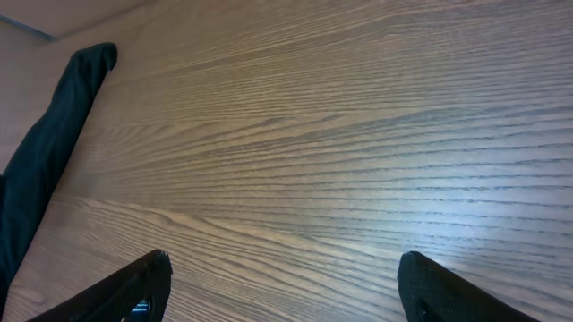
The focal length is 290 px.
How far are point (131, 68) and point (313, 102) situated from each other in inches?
15.18

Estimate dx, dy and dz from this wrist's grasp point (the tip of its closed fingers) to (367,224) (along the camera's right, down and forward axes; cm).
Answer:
(7.1, 2.0, 15.0)

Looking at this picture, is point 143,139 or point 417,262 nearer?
point 417,262

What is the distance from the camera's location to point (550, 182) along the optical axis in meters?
0.194

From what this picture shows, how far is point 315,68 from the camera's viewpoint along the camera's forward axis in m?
0.315

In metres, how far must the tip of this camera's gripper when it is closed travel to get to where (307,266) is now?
0.178

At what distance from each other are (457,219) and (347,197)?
0.086 meters

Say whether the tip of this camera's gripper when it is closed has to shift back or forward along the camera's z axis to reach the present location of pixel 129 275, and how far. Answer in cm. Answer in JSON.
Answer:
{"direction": "back", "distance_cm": 2.2}

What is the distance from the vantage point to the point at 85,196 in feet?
1.562

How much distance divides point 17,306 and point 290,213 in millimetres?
535

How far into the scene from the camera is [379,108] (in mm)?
268

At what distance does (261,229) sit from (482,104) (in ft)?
0.730

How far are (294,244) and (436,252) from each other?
4.71 inches

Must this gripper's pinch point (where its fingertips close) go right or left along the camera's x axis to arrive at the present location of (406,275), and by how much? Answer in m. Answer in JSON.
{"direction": "right", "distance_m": 0.038}

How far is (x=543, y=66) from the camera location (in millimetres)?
213

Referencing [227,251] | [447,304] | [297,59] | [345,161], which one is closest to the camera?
[447,304]

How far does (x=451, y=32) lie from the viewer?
0.253 metres

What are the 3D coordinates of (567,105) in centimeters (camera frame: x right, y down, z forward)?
(19.7, -3.8, 20.1)

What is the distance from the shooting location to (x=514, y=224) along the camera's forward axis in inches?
7.76

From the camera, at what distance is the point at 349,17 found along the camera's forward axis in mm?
311

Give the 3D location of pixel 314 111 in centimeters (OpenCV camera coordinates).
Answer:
(3.2, -5.0, 30.1)

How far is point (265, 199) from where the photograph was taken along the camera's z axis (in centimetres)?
30.2

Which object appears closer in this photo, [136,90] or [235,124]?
[235,124]

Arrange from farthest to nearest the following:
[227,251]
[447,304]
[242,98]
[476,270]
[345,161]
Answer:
1. [242,98]
2. [227,251]
3. [345,161]
4. [476,270]
5. [447,304]

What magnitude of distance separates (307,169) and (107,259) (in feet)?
1.053

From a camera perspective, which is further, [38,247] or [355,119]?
[38,247]

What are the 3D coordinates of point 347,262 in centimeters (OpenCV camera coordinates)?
(5.4, 8.7, 24.5)
